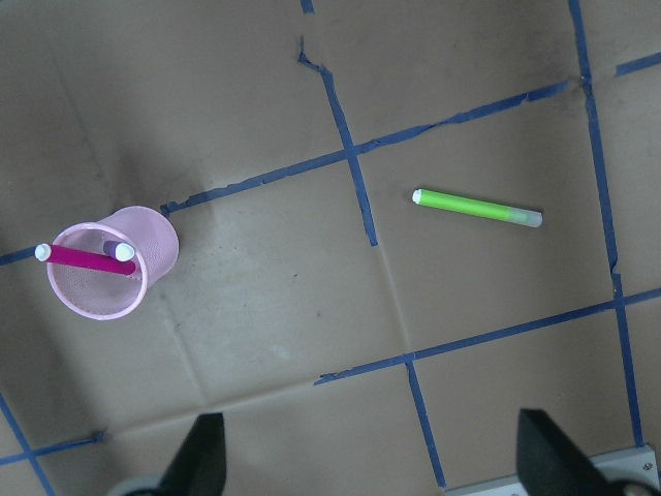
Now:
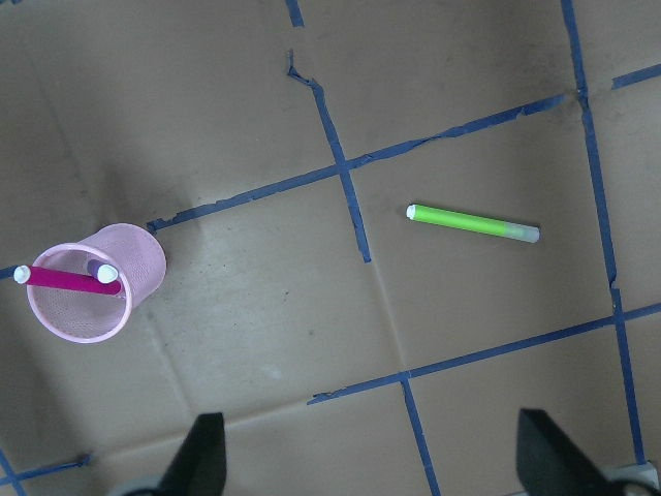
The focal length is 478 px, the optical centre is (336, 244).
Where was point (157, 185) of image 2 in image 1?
[170, 169]
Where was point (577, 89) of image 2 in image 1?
[581, 76]
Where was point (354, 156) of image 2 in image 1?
[362, 141]
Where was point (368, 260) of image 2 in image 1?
[374, 244]
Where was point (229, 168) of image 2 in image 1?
[240, 153]
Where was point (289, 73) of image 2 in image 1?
[300, 60]
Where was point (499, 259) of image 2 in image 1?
[502, 244]
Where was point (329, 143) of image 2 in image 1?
[338, 128]
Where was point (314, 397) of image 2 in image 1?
[321, 377]
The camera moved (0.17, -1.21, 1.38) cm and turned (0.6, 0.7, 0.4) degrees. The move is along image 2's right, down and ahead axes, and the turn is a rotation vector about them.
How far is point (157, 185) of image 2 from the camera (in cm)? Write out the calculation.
Match in image 1: (170, 169)
Lens distortion: small
Without the rotation = (170, 169) rotated by (-0.6, -0.7, -0.4) degrees = (163, 175)
Disparity in y = 175 - 185 = -10 px
Pixels from centre = 175 - 244 = -69 px
Depth = (focal length * move down - pixels from centre * move ahead) / disparity = (478 * (-1.21) - (-69) * 1.38) / (-10) = (-578.38 - (-95.22)) / (-10) = -483.16 / (-10) = 48.3 cm
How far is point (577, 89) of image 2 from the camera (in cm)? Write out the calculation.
Match in image 1: (581, 76)
Lens distortion: small
Without the rotation = (581, 76) rotated by (-0.6, -0.7, -0.4) degrees = (572, 81)
Disparity in y = 81 - 89 = -8 px, too small to triangulate
Depth ~ 45.0 cm
